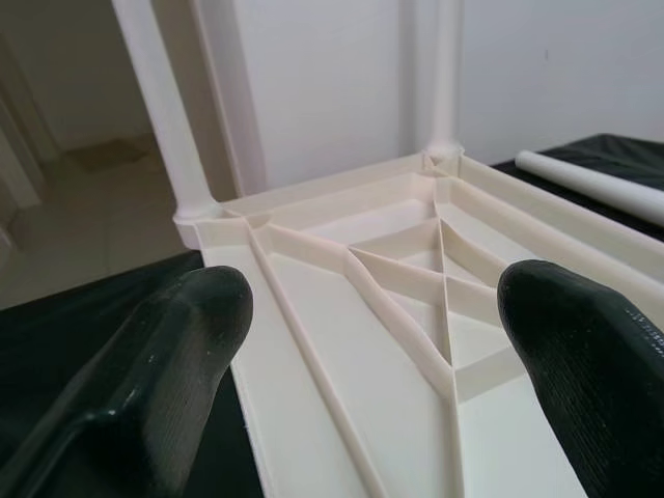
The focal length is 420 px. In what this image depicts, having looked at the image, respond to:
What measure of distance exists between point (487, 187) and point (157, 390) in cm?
48.6

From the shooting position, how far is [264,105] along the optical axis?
1.808 feet

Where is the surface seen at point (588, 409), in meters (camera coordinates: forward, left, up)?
(0.069, -0.042, -0.026)

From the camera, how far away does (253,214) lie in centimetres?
46.0

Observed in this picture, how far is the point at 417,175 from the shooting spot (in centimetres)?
52.9

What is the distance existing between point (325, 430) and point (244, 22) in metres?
0.479

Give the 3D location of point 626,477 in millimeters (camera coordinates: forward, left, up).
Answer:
(61, -43, -34)

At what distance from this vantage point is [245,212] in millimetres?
467

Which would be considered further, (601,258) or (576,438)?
(601,258)

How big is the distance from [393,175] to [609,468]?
18.78 inches

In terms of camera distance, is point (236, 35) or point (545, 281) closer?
point (545, 281)

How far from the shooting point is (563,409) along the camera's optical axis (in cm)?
7.6

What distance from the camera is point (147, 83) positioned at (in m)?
0.405

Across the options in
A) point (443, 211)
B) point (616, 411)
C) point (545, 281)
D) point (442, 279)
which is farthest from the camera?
point (443, 211)

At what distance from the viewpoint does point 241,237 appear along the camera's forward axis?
457 millimetres

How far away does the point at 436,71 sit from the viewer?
0.523 metres

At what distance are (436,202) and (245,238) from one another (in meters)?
0.239

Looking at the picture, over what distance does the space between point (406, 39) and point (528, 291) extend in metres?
0.554

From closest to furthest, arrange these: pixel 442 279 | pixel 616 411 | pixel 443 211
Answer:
pixel 616 411 → pixel 442 279 → pixel 443 211

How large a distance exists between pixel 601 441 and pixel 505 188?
0.443m

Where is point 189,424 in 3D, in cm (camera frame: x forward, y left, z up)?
(7.0, 2.5, -3.0)

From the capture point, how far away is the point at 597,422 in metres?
0.067

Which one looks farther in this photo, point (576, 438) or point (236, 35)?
point (236, 35)
